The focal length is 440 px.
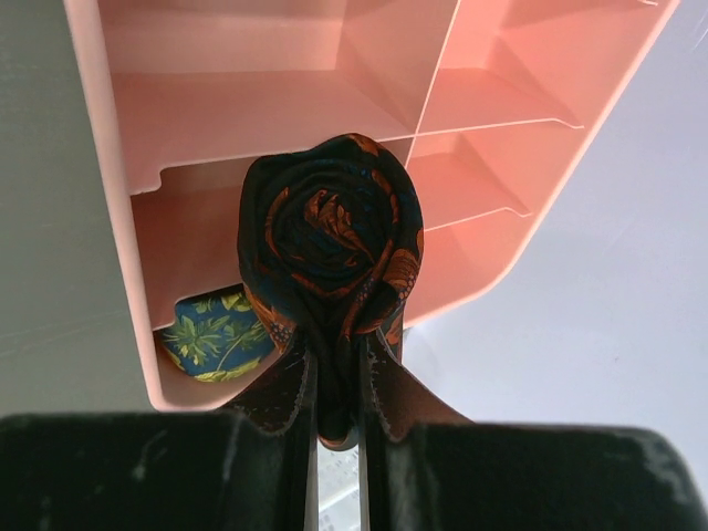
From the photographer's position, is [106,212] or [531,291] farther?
[531,291]

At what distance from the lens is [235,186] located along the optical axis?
22.8 centimetres

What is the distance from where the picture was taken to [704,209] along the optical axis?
0.272 metres

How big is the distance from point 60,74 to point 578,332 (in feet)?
1.241

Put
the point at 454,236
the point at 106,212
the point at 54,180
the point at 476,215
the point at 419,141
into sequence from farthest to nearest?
the point at 454,236, the point at 419,141, the point at 476,215, the point at 106,212, the point at 54,180

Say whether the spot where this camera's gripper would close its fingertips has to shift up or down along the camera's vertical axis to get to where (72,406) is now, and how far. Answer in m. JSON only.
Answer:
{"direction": "down", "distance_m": 0.069}

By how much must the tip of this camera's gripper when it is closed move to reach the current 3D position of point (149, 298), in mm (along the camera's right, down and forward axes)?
(-74, -9, 16)

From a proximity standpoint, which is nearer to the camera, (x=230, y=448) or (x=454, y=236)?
(x=230, y=448)

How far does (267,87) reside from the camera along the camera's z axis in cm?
18.4

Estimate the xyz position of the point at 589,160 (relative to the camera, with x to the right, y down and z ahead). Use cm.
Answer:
(17.6, -8.1, 32.2)

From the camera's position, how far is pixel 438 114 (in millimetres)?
203

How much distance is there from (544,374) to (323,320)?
1.094ft

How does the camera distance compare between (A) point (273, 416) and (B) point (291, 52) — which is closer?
(A) point (273, 416)

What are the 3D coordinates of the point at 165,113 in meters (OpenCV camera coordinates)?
(-0.066, -0.055, 0.151)

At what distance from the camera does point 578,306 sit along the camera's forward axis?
35.4 centimetres

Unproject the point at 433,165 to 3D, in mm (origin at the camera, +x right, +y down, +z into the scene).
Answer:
(53, -70, 292)

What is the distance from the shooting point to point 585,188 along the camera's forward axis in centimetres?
32.8

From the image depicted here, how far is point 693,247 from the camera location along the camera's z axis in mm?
281

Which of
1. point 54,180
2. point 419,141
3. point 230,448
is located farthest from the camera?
point 419,141

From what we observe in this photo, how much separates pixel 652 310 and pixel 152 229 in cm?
33.0

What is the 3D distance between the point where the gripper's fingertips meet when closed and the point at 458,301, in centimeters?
16.1

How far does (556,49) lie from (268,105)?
0.170m

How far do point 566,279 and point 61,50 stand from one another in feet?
1.173

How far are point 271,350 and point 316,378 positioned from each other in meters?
0.129

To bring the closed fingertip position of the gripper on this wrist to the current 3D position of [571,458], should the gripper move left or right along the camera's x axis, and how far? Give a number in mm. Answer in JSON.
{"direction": "right", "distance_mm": 20}

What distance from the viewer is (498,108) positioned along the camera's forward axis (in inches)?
8.91

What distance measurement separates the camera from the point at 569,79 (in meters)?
0.235
